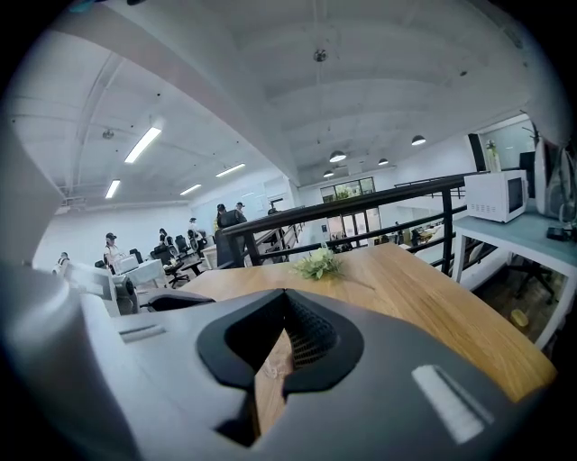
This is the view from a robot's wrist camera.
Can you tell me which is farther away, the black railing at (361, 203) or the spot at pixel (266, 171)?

the spot at pixel (266, 171)

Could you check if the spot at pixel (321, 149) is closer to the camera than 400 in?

yes

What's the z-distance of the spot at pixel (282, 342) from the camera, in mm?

274 mm

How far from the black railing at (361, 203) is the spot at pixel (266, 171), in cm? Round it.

523 cm

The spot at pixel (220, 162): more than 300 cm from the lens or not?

yes

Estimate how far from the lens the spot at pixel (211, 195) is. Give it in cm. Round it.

566 cm

